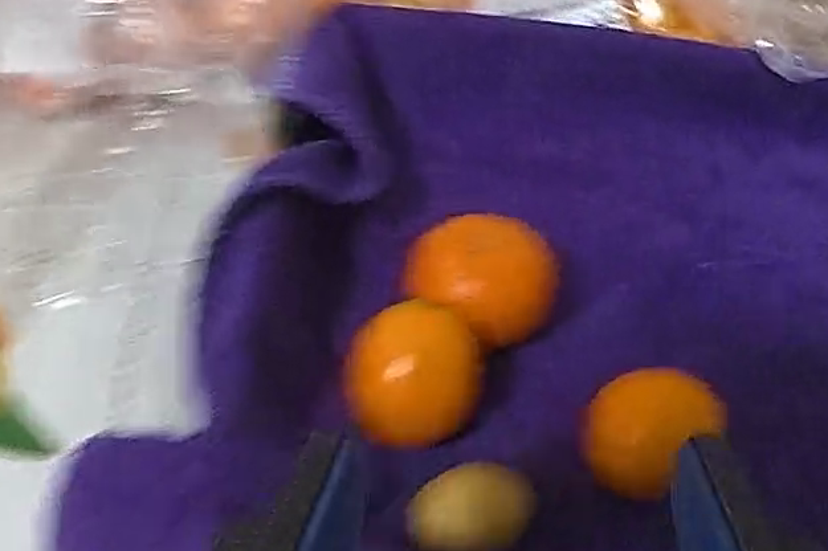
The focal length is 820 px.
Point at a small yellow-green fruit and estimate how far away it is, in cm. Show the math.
Location: (472, 507)
Endpoints: (407, 508), (533, 508)
Size in pixels = 533 - 407 = 126 px
Physical size ≈ 2.9 cm
Distance = focal length × physical size / size in pixels = 820 × 2.9 / 126 = 18.9 cm
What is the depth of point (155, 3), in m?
0.259
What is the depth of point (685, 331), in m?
0.245
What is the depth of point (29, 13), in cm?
24.9
